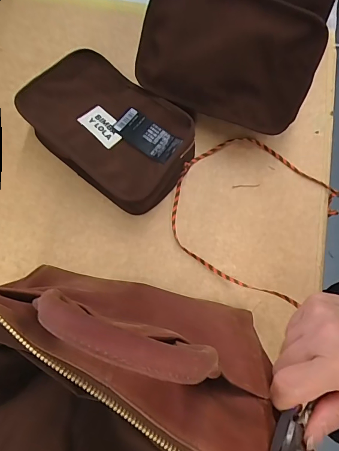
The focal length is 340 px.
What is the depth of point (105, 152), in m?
0.38
